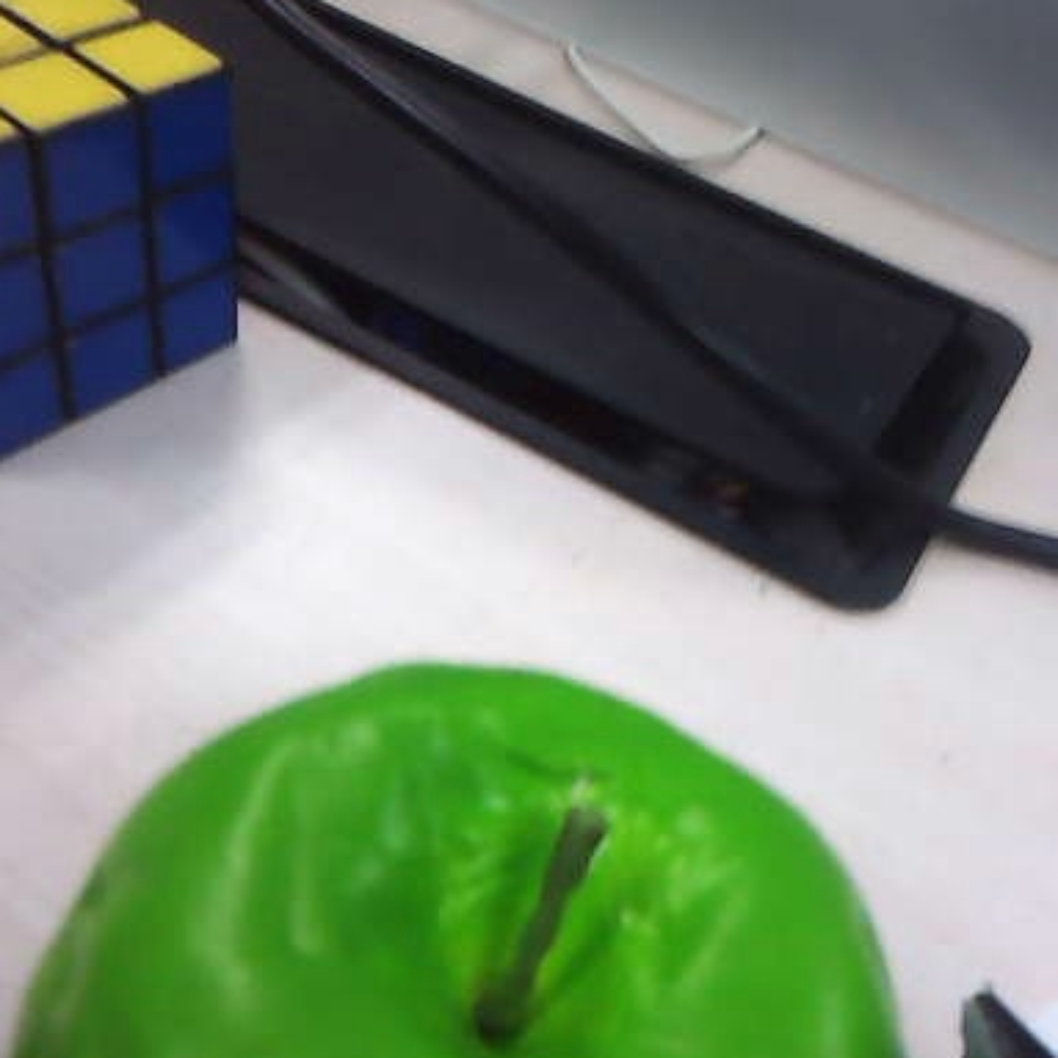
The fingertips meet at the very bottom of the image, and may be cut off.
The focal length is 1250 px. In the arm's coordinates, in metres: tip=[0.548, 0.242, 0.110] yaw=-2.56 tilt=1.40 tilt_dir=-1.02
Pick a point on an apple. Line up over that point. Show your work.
Apple: at (462, 954)
Where the gripper would land: (470, 1009)
Gap right in the image ~ -0.001 m
Gap up in the image ~ 0.003 m
Image right, in the arm's axes = (cos(yaw), sin(yaw)) = (cos(-2.56), sin(-2.56)) = (-0.836, -0.549)
Image up, in the arm's axes = (-sin(yaw), cos(yaw)) = (0.549, -0.836)
Move = gap right * image right + gap up * image up = -0.001 * (-0.836, -0.549) + 0.003 * (0.549, -0.836) = (0.002, -0.002) m
New position = tip + move = (0.548, 0.242) + (0.002, -0.002) = (0.550, 0.240) m
Length of the move = sqrt(0.002**2 + (-0.002)**2) = 0.003 m
Lined up before the move (within 0.02 m)? 0.003 < 0.02, so yes
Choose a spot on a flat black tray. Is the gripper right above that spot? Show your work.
Flat black tray: at (631, 346)
Where the gripper would land: (470, 1009)
Gap right in the image ~ 0.024 m
Gap up in the image ~ 0.165 m
Image right, in the arm's axes = (cos(yaw), sin(yaw)) = (cos(-2.56), sin(-2.56)) = (-0.836, -0.549)
Image up, in the arm's axes = (-sin(yaw), cos(yaw)) = (0.549, -0.836)
Move = gap right * image right + gap up * image up = 0.024 * (-0.836, -0.549) + 0.165 * (0.549, -0.836) = (0.071, -0.151) m
New position = tip + move = (0.548, 0.242) + (0.071, -0.151) = (0.619, 0.091) m
Length of the move = sqrt(0.071**2 + (-0.151)**2) = 0.167 m
Lined up (within 0.02 m)? 0.167 >= 0.02, so no
